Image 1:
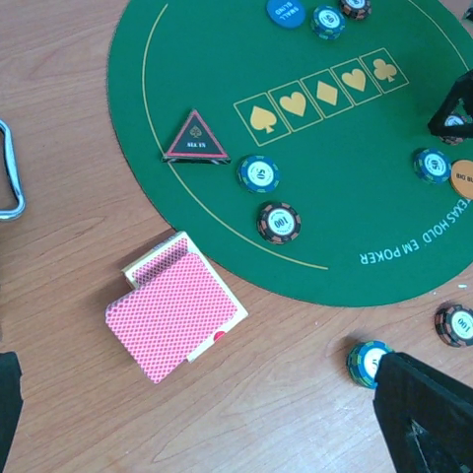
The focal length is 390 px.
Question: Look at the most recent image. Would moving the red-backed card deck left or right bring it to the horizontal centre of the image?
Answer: right

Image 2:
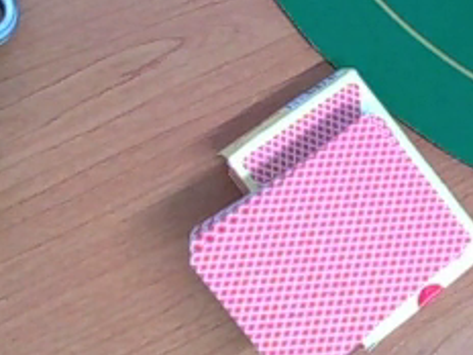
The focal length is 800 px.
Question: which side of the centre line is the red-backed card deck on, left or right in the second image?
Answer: right

